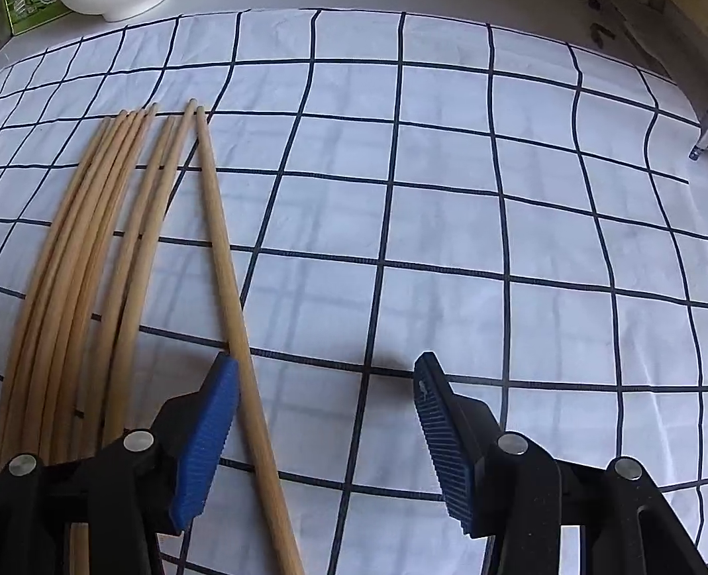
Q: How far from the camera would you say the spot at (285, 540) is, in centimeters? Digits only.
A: 10.5
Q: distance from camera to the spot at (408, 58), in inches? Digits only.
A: 7.2
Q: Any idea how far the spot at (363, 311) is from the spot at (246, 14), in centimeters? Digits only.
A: 18.3
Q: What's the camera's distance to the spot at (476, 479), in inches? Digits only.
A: 2.8
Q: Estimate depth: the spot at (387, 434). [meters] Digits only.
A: 0.121
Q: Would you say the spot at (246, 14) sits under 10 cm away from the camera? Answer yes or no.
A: No
